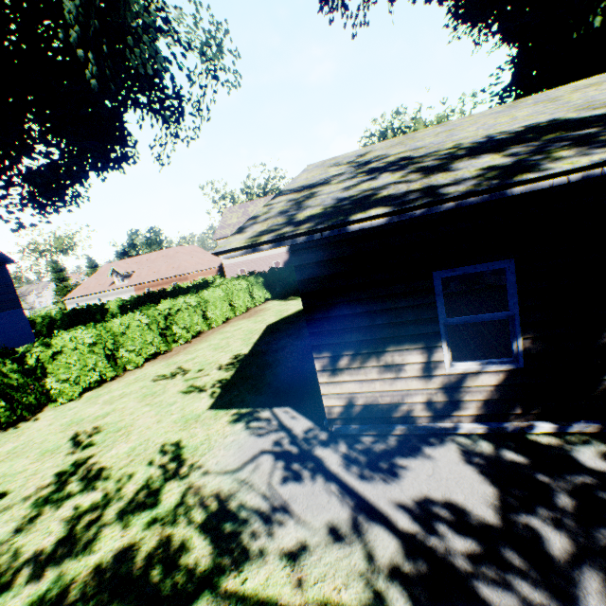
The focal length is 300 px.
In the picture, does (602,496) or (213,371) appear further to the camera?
(213,371)

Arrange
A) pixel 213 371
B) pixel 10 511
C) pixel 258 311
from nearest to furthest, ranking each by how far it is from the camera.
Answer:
pixel 10 511
pixel 213 371
pixel 258 311

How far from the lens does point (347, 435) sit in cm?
546

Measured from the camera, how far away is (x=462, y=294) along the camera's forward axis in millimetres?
12812

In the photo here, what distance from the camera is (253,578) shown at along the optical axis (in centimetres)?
336

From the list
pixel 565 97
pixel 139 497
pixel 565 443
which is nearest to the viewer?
pixel 565 443

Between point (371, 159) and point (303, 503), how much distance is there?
21.7ft

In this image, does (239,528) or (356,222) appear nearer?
(356,222)

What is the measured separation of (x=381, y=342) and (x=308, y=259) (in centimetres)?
179

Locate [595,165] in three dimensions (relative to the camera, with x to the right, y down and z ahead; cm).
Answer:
(257, -121, 266)

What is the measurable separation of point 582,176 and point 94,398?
1295 cm

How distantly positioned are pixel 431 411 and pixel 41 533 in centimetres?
640

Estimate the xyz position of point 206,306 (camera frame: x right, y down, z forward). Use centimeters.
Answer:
(-541, 19, 1706)

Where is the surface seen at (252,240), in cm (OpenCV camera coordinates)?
(-64, -80, 384)

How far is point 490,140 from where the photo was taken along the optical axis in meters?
4.68

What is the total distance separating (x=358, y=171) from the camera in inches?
229

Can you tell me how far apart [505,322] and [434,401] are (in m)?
5.54

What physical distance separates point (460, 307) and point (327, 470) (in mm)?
8775

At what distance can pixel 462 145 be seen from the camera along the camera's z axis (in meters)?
5.02

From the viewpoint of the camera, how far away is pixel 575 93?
614 cm

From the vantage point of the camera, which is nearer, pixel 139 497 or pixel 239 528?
pixel 239 528

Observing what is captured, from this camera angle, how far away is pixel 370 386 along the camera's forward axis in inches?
202

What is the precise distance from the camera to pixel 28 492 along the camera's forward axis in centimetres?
579
